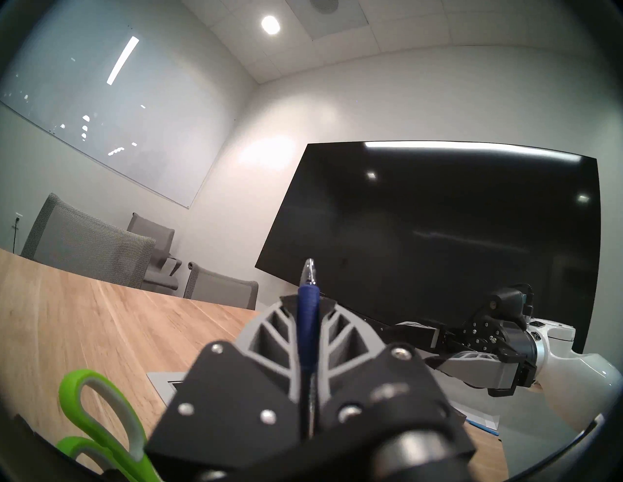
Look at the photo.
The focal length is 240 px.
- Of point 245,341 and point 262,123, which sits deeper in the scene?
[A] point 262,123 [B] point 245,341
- [A] point 262,123
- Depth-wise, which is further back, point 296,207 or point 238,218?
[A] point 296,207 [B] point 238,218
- [B] point 238,218
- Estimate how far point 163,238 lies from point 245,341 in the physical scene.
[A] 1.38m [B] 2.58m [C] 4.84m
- [B] 2.58m
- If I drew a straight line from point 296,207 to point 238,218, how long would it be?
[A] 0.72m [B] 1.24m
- [A] 0.72m
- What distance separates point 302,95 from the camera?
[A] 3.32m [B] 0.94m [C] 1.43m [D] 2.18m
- [D] 2.18m
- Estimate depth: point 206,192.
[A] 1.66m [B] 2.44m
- [B] 2.44m
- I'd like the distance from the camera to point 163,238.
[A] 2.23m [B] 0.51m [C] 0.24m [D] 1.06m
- [A] 2.23m
